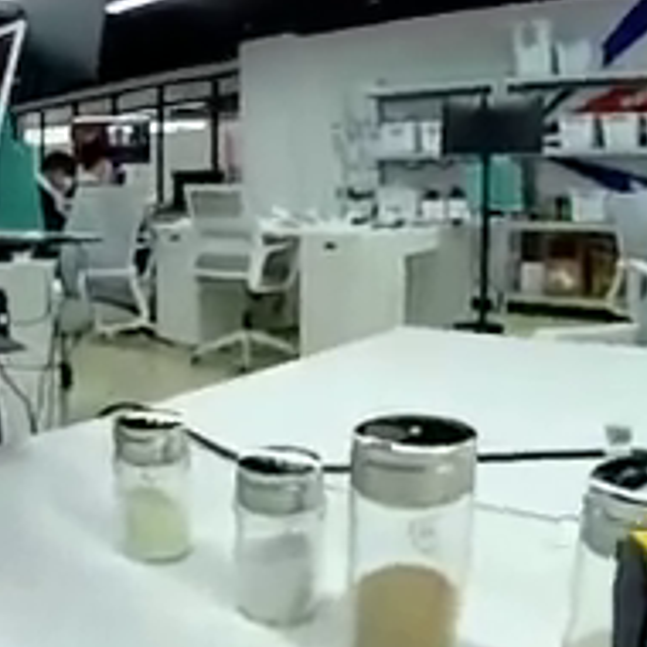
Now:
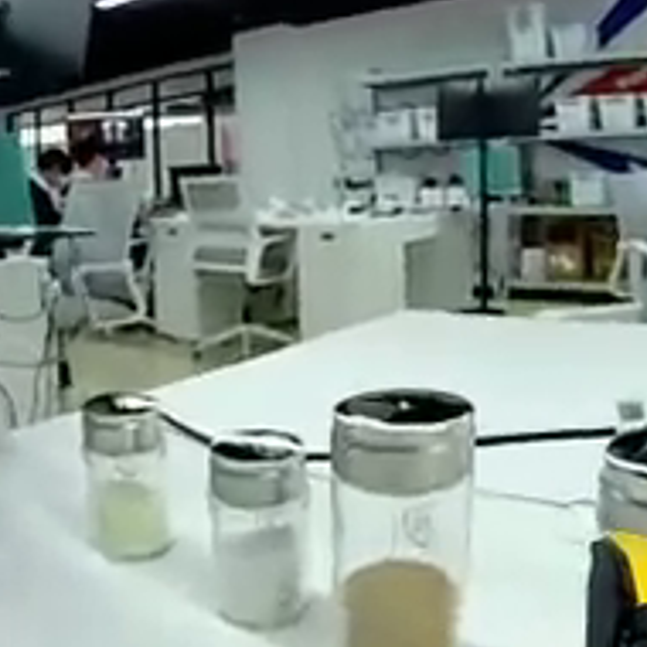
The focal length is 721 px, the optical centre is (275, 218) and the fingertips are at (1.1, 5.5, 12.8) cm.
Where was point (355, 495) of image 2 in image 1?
[370, 507]
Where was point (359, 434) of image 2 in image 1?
[374, 453]
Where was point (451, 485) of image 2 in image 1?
[454, 500]
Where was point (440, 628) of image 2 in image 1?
[441, 626]
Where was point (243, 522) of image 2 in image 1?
[265, 529]
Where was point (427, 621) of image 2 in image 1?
[429, 620]
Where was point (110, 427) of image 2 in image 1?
[140, 440]
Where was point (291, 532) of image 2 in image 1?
[307, 540]
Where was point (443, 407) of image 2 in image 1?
[450, 432]
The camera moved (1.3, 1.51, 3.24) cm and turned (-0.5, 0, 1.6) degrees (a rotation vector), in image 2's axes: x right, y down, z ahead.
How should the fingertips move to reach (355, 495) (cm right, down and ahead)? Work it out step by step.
Match in image 1: (370, 507)
Lens distortion: too large to triangulate
Depth ≈ 23.9 cm
Right of the camera ≈ 2.8 cm
Down from the camera ≈ 9.7 cm
From the fingertips = (right, down, depth) − fingertips = (2.8, 9.7, 23.9) − (1.1, 5.5, 12.8) = (1.7, 4.2, 11.1) cm
Between the fingers? no
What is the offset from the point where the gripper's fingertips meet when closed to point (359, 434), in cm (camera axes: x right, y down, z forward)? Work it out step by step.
Match in image 1: (374, 453)
Lens distortion: too large to triangulate
Depth ≈ 24.0 cm
Right of the camera ≈ 2.9 cm
Down from the camera ≈ 7.5 cm
From the fingertips = (right, down, depth) − fingertips = (2.9, 7.5, 24.0) − (1.1, 5.5, 12.8) = (1.8, 2.0, 11.2) cm
Between the fingers? no
